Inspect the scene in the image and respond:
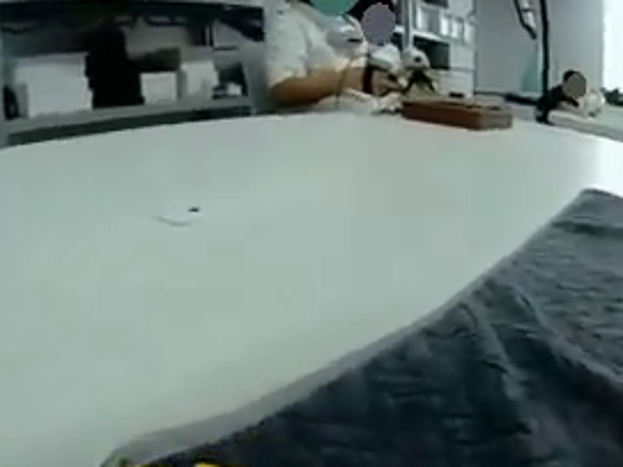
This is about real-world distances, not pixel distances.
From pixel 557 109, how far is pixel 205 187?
5076mm

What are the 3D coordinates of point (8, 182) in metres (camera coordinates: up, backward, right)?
(0.068, -0.525, -0.376)

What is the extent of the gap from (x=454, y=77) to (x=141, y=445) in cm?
541.6

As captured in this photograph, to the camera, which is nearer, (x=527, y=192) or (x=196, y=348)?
(x=196, y=348)

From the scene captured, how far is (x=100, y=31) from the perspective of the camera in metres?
2.29

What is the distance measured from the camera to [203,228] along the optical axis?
1.265 feet

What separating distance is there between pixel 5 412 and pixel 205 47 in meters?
3.18

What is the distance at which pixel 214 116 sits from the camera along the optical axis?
287.1cm

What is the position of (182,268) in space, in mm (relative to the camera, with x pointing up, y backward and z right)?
(-23, -312, -84)

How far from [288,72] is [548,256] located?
4.726 feet

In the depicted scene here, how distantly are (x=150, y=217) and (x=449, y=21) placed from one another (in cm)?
482.0

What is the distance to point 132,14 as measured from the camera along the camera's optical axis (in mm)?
2644

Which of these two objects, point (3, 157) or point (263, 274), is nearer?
point (263, 274)

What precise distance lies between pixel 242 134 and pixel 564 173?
1.999 feet

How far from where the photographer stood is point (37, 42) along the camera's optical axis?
225.4cm

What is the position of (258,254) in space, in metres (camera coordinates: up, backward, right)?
(-0.014, -0.342, -0.037)

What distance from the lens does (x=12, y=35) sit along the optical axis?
6.982 feet

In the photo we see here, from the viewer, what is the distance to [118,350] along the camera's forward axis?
0.21 meters

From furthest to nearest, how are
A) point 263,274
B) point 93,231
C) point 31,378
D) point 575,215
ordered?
1. point 575,215
2. point 93,231
3. point 263,274
4. point 31,378

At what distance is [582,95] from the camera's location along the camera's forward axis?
174.30 inches

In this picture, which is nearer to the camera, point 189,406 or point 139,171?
point 189,406

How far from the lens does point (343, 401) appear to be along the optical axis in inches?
7.39

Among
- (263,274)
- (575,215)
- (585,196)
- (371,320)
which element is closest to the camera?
(371,320)
